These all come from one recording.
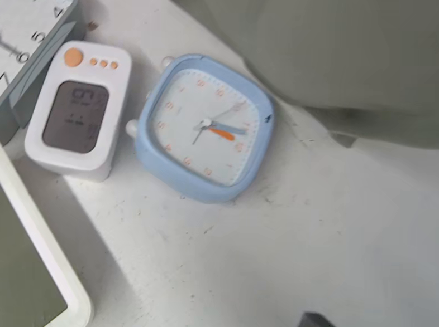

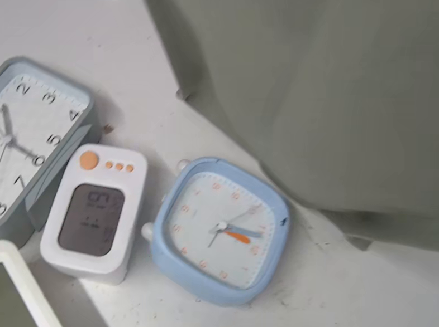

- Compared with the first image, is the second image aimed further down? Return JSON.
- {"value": "no"}
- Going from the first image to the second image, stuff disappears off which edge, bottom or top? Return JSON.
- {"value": "bottom"}
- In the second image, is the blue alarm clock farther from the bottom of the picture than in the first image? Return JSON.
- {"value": "no"}
